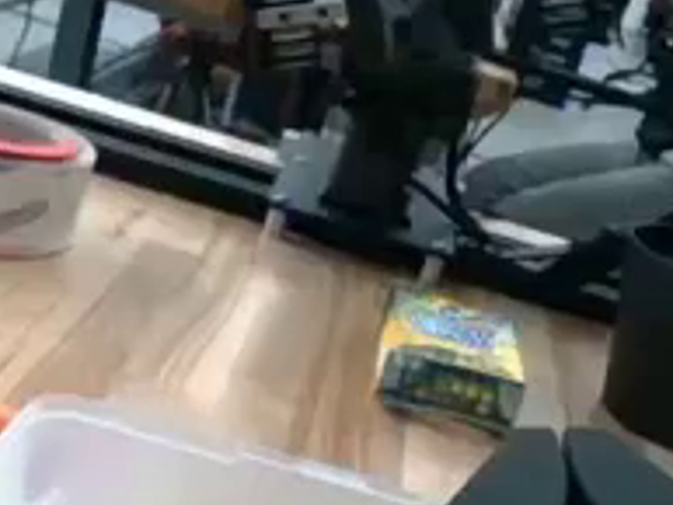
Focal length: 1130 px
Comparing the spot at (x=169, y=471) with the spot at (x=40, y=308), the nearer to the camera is the spot at (x=169, y=471).
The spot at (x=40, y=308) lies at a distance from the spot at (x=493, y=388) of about twenty-three centimetres.
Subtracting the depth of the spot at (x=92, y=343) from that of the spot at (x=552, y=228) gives twenty-three centimetres.
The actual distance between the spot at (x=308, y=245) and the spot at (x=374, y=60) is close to thirteen centimetres.
